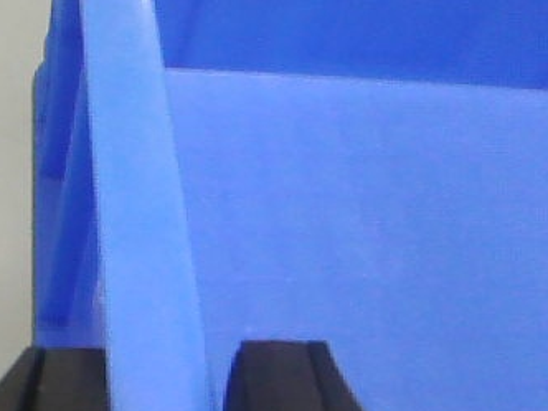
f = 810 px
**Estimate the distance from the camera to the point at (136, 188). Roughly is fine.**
The picture puts the point at (136, 188) at a depth of 12 cm.

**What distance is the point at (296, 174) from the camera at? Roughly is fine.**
The point at (296, 174) lies at roughly 37 cm from the camera.

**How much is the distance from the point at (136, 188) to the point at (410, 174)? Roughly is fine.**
Taking depth into account, the point at (136, 188) and the point at (410, 174) are 28 cm apart.

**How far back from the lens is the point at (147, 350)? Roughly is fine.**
Seen from the camera, the point at (147, 350) lies at a depth of 11 cm.

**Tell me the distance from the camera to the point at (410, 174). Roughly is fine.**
The camera sees the point at (410, 174) at a depth of 39 cm.

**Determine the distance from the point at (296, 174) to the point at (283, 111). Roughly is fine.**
As the crow flies, the point at (296, 174) to the point at (283, 111) is 3 cm.

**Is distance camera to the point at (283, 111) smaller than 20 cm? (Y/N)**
N

